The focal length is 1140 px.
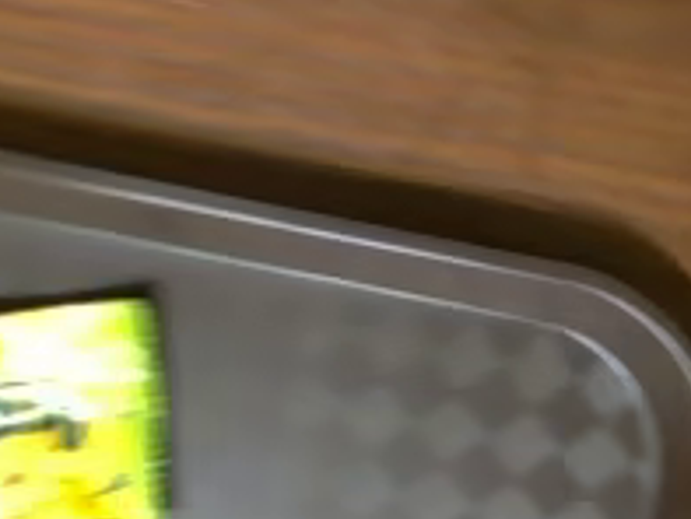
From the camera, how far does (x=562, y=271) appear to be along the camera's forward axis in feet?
0.842

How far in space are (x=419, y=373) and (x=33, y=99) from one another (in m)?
0.114

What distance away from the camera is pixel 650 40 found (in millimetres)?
270

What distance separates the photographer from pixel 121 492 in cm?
26.8

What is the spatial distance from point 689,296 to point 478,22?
0.268 feet

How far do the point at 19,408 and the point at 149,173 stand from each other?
64 mm

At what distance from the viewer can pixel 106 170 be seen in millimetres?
276

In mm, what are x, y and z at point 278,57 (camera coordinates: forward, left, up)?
(274, 16, 47)

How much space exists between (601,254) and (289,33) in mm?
91

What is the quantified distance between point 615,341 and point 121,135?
0.127m

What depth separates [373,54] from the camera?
0.896ft

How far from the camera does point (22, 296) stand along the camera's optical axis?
27.5cm

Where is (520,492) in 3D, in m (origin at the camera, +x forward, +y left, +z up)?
(0.272, -0.042, -0.056)

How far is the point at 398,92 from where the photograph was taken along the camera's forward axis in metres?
0.273

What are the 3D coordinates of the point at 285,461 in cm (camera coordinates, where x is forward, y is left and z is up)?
(27.4, 1.4, -4.9)

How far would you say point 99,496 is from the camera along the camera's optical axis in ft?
0.879

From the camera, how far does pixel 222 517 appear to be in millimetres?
275
